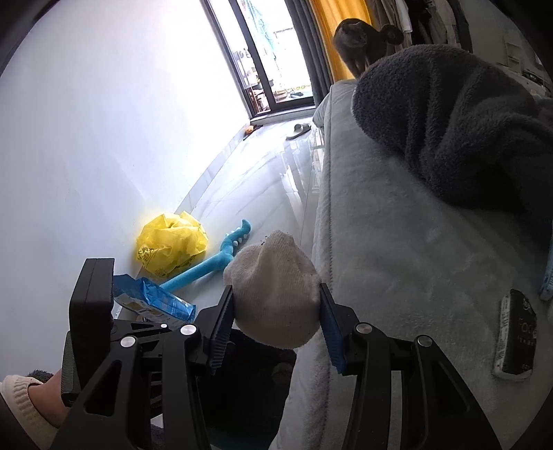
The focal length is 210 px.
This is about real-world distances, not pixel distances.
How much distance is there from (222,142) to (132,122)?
2.766 feet

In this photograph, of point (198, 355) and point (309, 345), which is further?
point (309, 345)

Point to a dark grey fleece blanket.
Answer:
[456, 121]

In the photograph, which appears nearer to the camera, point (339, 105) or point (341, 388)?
point (341, 388)

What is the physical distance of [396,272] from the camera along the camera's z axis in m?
0.159

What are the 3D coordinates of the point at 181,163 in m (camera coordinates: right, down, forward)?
(-0.570, -0.418, 1.137)

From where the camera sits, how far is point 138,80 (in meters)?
0.729

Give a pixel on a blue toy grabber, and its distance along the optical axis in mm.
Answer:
(211, 263), 797 mm

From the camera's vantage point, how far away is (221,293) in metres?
0.748

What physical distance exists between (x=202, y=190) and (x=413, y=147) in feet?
4.224

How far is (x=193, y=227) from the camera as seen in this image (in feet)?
2.896

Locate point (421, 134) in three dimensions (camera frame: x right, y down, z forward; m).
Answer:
(0.173, -0.118, 0.188)

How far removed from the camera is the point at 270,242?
0.388 ft

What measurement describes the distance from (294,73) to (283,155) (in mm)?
1133

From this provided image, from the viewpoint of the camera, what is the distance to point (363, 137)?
1.140ft

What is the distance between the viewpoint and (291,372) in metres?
0.459

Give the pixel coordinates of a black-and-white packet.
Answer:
(517,332)

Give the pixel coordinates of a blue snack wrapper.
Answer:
[156,301]

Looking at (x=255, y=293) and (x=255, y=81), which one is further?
(x=255, y=81)

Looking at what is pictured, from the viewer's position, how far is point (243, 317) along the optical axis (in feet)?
0.356

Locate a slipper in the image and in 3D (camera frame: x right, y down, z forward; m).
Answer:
(299, 131), at (0.180, -0.796, 1.515)

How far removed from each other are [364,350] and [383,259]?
5.07 inches

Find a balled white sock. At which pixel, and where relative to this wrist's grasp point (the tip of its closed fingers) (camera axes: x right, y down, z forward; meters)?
(273, 294), offset (-0.003, -0.006, -0.026)
